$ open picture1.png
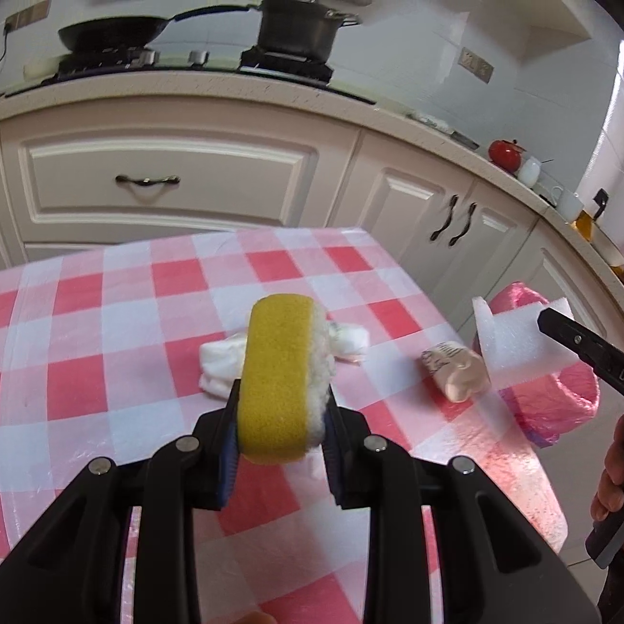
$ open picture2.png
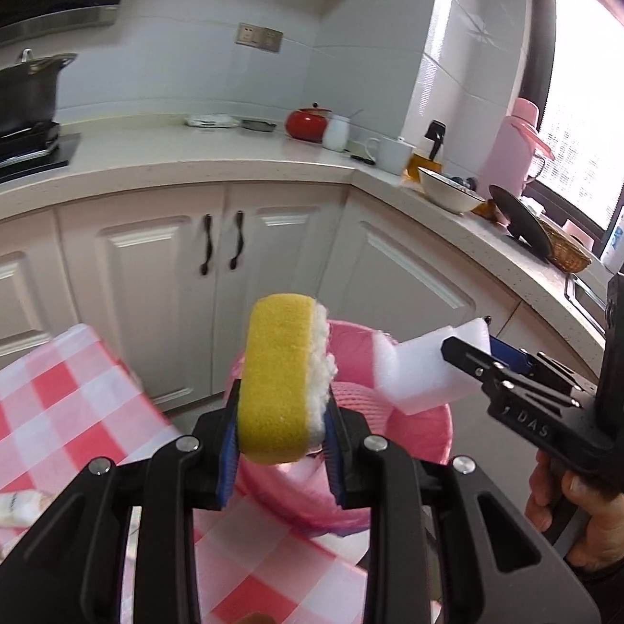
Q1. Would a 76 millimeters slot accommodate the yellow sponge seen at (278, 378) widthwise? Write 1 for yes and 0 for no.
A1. 1

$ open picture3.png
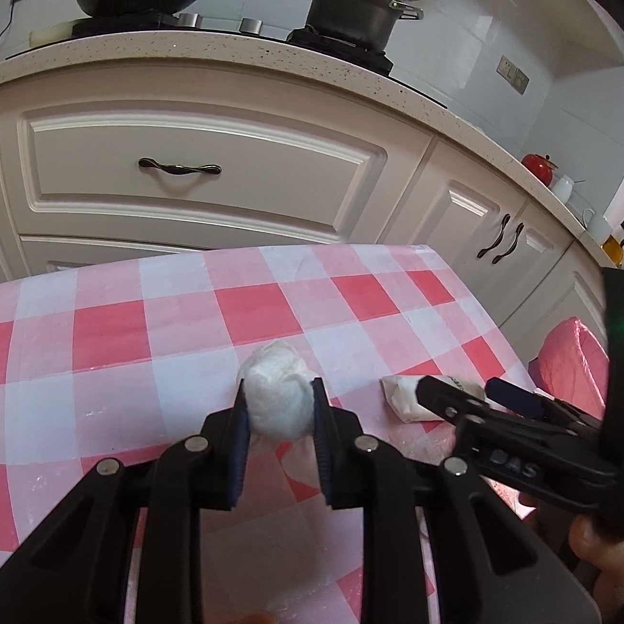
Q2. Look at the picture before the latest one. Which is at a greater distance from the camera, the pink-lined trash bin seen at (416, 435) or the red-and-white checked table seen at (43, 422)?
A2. pink-lined trash bin

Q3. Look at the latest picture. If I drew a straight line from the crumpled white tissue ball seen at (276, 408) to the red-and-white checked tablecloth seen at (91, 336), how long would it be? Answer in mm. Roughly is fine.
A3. 150

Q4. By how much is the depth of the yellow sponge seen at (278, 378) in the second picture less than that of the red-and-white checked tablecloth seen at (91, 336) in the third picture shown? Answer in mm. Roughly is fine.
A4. 76

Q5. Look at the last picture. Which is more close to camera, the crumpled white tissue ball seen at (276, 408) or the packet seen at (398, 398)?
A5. crumpled white tissue ball

